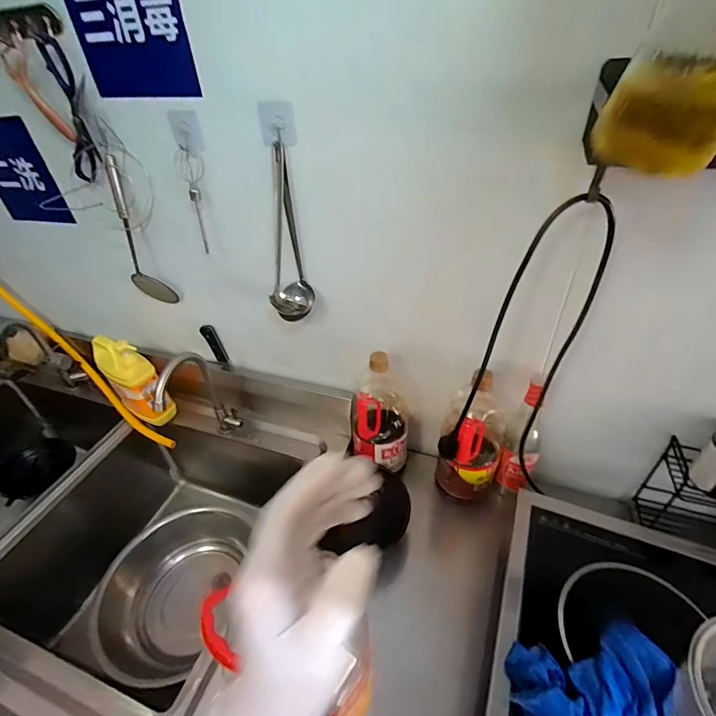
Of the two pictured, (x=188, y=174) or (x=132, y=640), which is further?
(x=132, y=640)

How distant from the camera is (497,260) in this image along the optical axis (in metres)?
0.817

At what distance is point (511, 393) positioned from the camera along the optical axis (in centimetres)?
70.8

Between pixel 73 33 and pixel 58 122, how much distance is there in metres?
0.150

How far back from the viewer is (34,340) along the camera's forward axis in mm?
1074

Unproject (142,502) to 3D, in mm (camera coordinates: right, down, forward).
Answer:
(-569, 381, 1045)

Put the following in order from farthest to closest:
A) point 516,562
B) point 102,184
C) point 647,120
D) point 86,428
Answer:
point 86,428
point 102,184
point 516,562
point 647,120

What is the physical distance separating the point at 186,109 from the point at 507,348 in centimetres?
63.7

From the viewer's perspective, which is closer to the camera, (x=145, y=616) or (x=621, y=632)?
(x=621, y=632)

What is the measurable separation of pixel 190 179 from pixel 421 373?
568 mm

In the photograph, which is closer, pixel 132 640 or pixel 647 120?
pixel 647 120

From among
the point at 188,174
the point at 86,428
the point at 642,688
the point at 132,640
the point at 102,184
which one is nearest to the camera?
the point at 642,688

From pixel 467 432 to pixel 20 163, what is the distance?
1045 mm

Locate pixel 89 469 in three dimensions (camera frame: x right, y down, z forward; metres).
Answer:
(-0.614, 0.255, 0.908)

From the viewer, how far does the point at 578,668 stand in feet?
1.620

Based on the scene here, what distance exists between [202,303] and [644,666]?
0.945 meters

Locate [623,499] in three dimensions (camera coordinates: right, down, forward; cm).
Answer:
(52.1, 27.8, 78.0)

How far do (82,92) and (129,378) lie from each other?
21.48 inches

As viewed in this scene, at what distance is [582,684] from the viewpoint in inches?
18.76

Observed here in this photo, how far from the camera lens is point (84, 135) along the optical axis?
0.708 metres

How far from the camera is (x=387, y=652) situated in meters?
0.767

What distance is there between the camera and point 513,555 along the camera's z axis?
0.616 meters

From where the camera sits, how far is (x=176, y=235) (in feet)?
2.539
